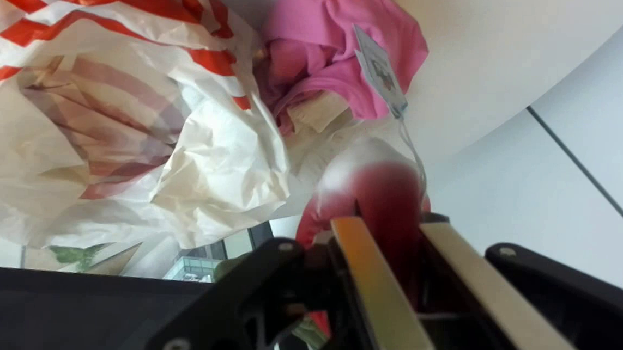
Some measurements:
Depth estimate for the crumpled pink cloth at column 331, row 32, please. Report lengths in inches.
Roughly 15.5 inches.

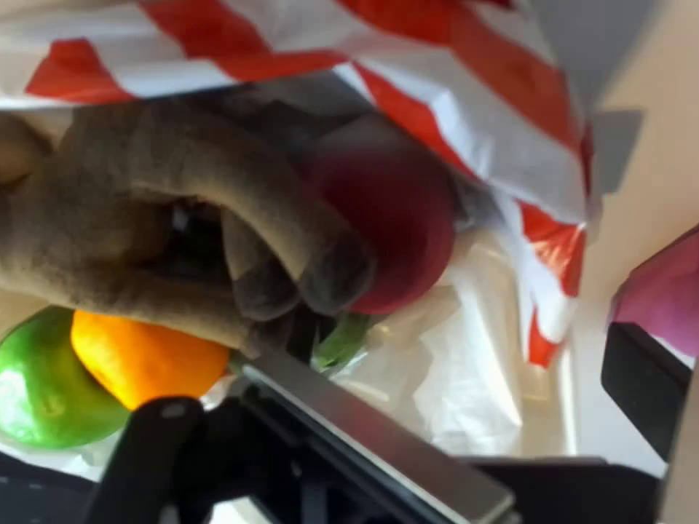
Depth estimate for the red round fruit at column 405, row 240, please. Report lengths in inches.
Roughly 7.8 inches.

